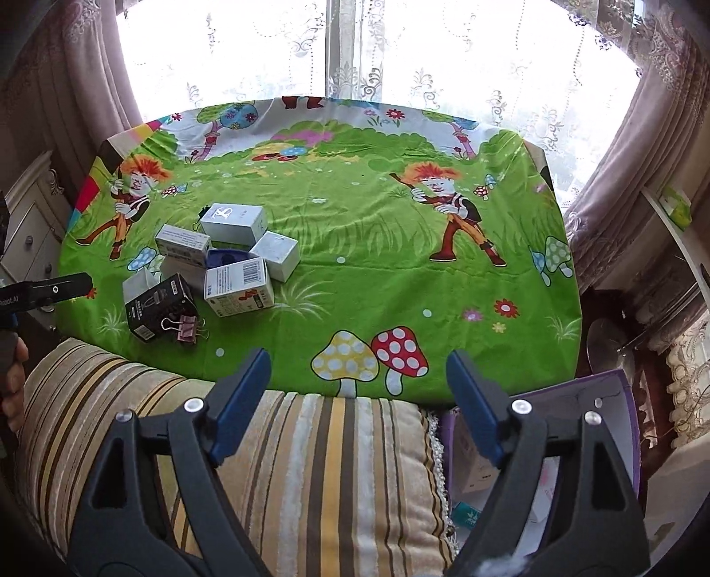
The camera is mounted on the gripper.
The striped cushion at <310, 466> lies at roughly 14 centimeters from the camera.
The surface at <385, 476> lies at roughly 15 centimeters from the camera.
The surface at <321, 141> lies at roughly 53 centimeters from the camera.
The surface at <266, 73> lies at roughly 57 centimeters from the camera.
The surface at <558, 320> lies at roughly 29 centimeters from the camera.
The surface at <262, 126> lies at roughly 56 centimeters from the camera.
